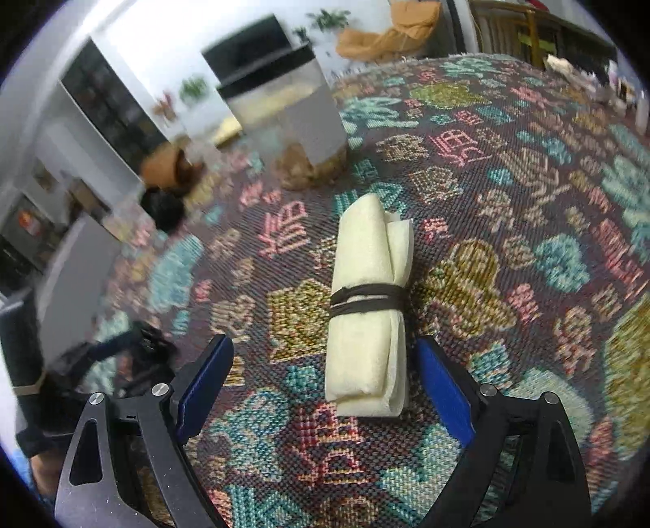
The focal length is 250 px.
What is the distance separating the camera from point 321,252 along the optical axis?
177 mm

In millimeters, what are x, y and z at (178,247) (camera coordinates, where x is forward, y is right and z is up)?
(262, -169, 24)

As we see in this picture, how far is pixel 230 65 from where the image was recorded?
1949mm

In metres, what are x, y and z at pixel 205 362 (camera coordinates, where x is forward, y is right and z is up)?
(0.085, -0.045, -0.036)

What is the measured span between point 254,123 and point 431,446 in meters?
0.242

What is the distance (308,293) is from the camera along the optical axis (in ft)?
0.534

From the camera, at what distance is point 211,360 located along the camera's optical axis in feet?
0.287

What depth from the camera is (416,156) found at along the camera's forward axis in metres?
0.197

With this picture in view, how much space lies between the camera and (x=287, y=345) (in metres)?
0.148

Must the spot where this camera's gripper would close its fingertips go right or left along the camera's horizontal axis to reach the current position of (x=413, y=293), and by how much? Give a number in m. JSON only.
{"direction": "right", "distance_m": 0.050}

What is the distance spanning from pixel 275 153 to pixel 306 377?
0.177 m

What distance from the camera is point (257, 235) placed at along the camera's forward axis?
0.706 feet

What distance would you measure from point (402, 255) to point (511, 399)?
0.082m

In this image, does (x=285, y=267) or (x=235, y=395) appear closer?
(x=235, y=395)

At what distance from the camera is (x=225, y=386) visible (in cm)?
14.7

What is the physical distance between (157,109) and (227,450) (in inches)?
138.51

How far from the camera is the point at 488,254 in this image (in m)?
0.128

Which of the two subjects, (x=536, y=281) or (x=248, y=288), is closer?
(x=536, y=281)

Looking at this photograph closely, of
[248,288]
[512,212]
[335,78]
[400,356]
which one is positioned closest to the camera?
[400,356]

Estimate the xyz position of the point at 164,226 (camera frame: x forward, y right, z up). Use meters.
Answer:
(0.290, -0.213, 0.057)

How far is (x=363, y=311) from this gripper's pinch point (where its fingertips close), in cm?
3.0

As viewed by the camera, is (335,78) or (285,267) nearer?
(285,267)

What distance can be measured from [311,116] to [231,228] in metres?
0.131

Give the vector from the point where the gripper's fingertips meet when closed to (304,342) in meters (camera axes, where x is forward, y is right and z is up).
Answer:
(0.016, -0.012, -0.007)

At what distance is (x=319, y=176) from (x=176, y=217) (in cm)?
20.8

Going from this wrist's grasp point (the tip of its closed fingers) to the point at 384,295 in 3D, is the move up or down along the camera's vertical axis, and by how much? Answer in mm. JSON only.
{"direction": "up", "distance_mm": 24}

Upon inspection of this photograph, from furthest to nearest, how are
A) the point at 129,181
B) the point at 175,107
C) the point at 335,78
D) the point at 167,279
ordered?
1. the point at 129,181
2. the point at 175,107
3. the point at 335,78
4. the point at 167,279
